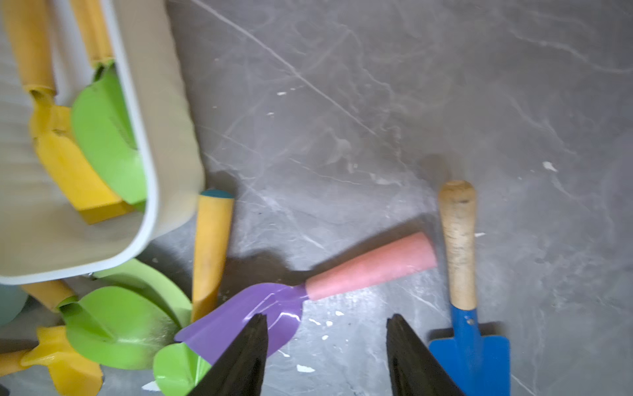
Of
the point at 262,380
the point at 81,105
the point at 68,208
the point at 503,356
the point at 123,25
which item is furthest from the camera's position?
the point at 68,208

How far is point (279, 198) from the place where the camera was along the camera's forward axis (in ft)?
0.622

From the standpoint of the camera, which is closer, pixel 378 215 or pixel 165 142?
pixel 165 142

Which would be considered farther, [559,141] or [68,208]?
[68,208]

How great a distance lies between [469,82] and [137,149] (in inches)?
9.91

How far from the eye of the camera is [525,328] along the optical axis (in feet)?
0.600

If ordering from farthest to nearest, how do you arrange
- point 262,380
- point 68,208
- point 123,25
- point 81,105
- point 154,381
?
point 154,381 → point 68,208 → point 81,105 → point 123,25 → point 262,380

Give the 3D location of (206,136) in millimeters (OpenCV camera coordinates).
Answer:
(-98, -49, 188)

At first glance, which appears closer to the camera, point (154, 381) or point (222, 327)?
point (222, 327)

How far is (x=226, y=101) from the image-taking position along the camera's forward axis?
183 millimetres

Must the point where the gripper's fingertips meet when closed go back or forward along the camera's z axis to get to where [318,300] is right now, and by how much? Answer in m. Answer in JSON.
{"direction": "forward", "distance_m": 0.103}

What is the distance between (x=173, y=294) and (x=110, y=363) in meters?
0.084

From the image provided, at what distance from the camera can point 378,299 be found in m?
0.193

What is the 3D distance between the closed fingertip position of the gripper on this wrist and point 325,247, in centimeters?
9.7

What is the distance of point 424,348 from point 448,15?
20.2 centimetres

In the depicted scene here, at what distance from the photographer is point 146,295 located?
208 millimetres

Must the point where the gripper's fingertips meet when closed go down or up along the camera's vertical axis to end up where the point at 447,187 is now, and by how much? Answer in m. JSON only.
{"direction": "up", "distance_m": 0.058}

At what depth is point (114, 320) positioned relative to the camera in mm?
194

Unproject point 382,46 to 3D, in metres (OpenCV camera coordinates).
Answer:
(0.046, -0.108, 0.170)

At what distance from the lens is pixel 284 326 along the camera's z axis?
19.6cm

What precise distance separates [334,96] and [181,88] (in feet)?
0.395

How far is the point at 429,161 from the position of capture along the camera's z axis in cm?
17.6

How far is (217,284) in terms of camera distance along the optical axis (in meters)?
0.182

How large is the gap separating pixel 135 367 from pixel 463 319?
0.955 ft

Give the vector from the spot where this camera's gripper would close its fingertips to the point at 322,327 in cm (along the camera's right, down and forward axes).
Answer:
(-0.1, 5.7, 10.5)

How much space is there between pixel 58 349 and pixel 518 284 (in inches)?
16.96

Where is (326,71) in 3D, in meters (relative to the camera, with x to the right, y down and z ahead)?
(0.003, -0.094, 0.175)
